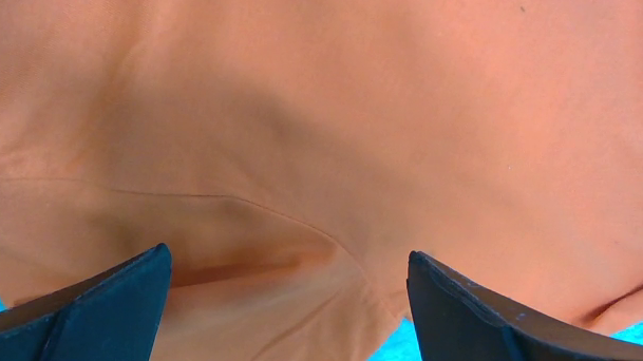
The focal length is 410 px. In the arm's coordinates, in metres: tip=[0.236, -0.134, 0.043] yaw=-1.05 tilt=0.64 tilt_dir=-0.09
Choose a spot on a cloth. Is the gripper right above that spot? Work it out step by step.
Cloth: pixel (297, 119)
Where the gripper would land: (259, 224)
Offset right in the picture ≈ 0.016 m
Offset up in the picture ≈ 0.044 m
Picture right, in the arm's axes = (cos(yaw), sin(yaw)) = (cos(-1.05), sin(-1.05)) = (0.498, -0.867)
Picture up, in the arm's axes = (-sin(yaw), cos(yaw)) = (0.867, 0.498)
Move = offset right × picture right + offset up × picture up = 0.016 × (0.498, -0.867) + 0.044 × (0.867, 0.498) = (0.046, 0.008) m
Goal = tip + move = (0.236, -0.134) + (0.046, 0.008) = (0.282, -0.126) m
Distance to move = √(0.046² + 0.008²) = 0.047 m
Lined up (within 0.02 m)? 0.047 ≥ 0.02, so no
